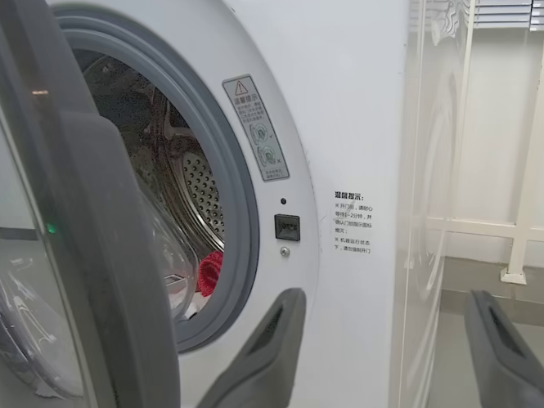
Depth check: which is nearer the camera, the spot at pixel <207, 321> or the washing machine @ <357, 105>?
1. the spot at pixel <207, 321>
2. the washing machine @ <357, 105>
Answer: 2
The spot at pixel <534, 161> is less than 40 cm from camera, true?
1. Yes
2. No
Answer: 2
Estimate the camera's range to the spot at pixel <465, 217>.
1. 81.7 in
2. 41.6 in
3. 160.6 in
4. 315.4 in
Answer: 2
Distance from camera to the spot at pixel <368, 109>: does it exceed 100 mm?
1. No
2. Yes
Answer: 2
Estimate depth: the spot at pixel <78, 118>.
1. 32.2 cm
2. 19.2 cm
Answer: 2
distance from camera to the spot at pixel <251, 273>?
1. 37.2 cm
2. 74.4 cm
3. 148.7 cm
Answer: 1
